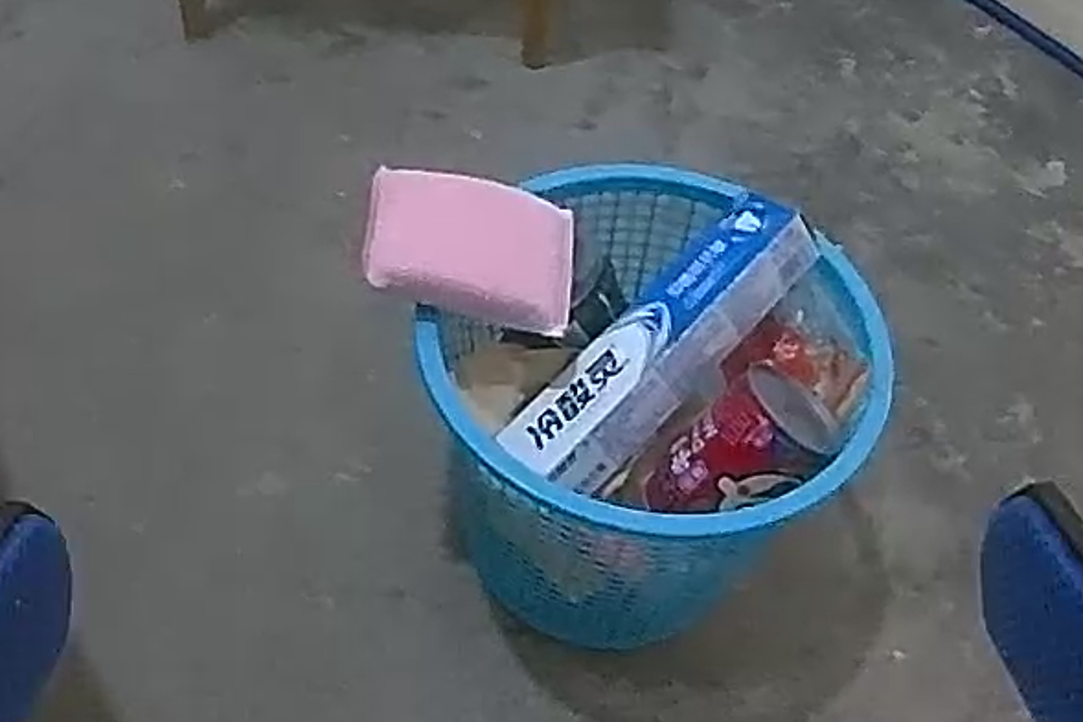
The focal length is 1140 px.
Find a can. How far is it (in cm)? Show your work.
Pixel: (760, 439)
Endpoints: (697, 414), (769, 499)
Apparent span = √((769 − 697)² + (499 − 414)²) = 111 px
Physical span ≈ 5.6 cm
Depth = focal length × physical span / apparent span = 1140 × 5.6 / 111 = 57.5 cm
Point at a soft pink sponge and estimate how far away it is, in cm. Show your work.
Pixel: (484, 248)
Endpoints: (366, 231), (571, 265)
Apparent span = √((571 − 366)² + (265 − 231)²) = 208 px
Physical span ≈ 10.8 cm
Depth = focal length × physical span / apparent span = 1140 × 10.8 / 208 = 59.2 cm
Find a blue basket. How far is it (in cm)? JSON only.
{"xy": [585, 572], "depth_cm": 56.7}
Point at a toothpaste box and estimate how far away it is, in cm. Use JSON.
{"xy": [657, 357], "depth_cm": 57.8}
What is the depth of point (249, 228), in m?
0.912
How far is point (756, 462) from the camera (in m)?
0.531
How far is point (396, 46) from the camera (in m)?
1.115
